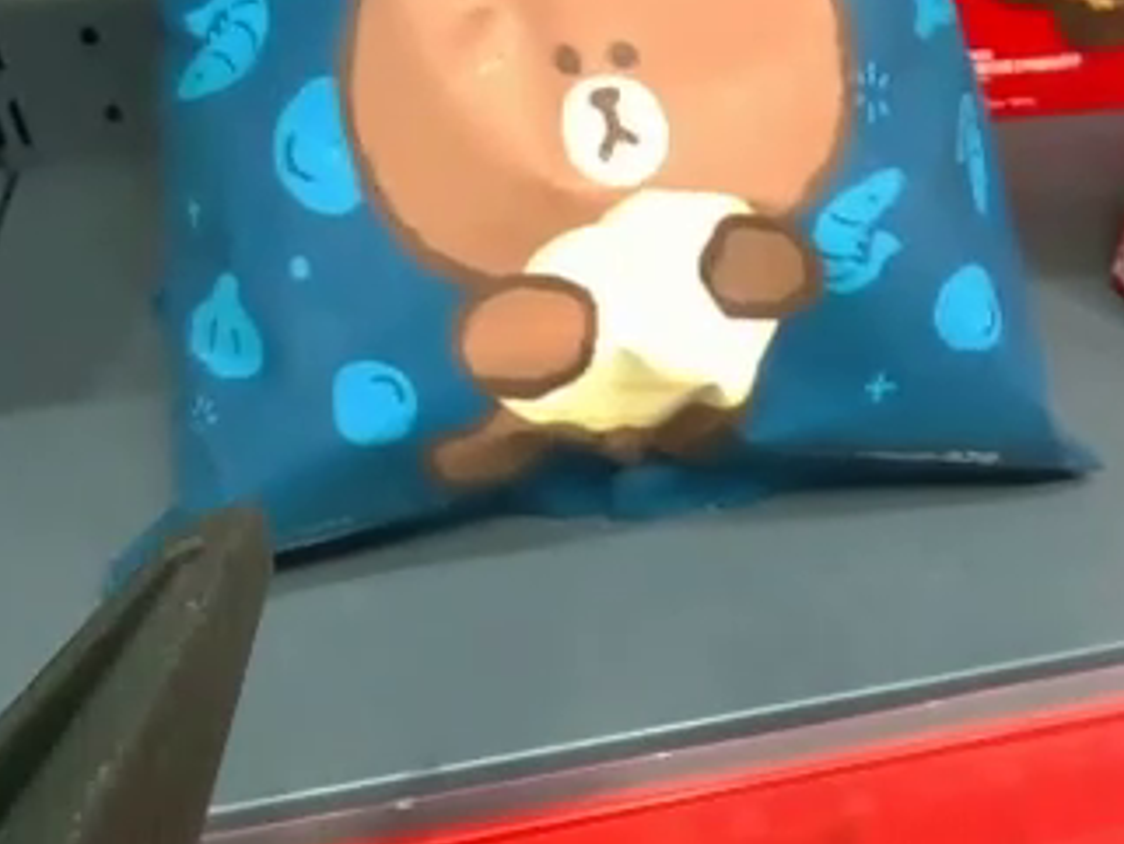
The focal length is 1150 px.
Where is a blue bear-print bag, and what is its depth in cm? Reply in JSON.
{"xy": [597, 257], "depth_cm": 20.7}
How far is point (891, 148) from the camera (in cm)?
21.0
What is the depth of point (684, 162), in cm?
20.4
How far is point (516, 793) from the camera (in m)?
0.201
